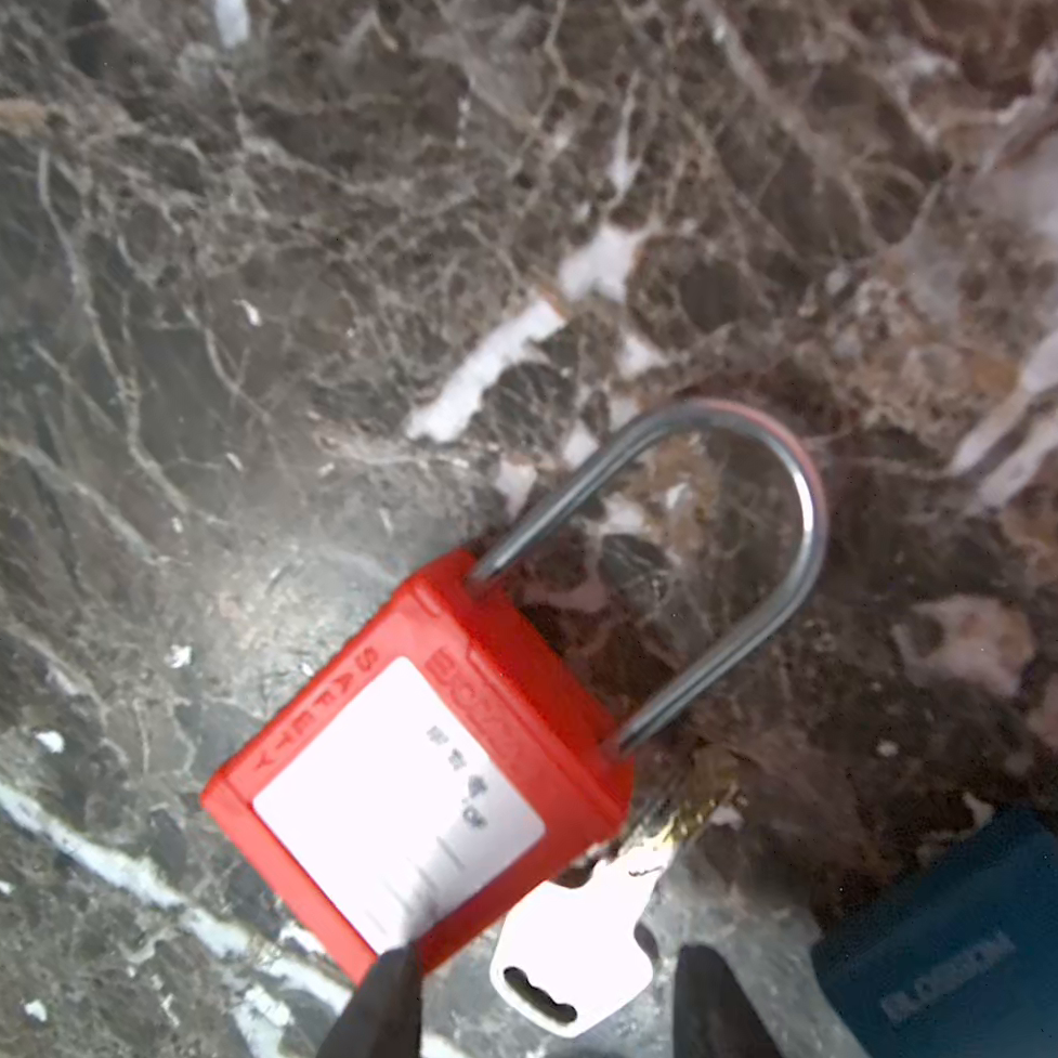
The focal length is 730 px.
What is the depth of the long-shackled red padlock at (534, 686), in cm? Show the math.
True size ≈ 8.7 cm
Edge pixels: (287, 903), (805, 450)
Size in pixels = sqrt((805 - 287)^2 + (903 - 450)^2) = 688 px
Distance = focal length * true size / size in pixels = 730 * 8.7 / 688 = 9.2 cm
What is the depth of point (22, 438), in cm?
11.7
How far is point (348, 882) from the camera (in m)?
0.096
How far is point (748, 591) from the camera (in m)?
0.100
